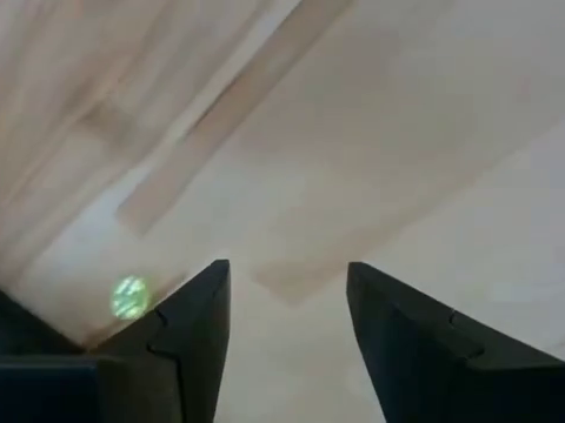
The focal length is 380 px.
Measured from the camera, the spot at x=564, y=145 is 5.6 inches away.
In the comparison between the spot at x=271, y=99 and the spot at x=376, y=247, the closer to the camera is the spot at x=271, y=99.
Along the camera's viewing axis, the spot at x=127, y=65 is 5.5 inches out.
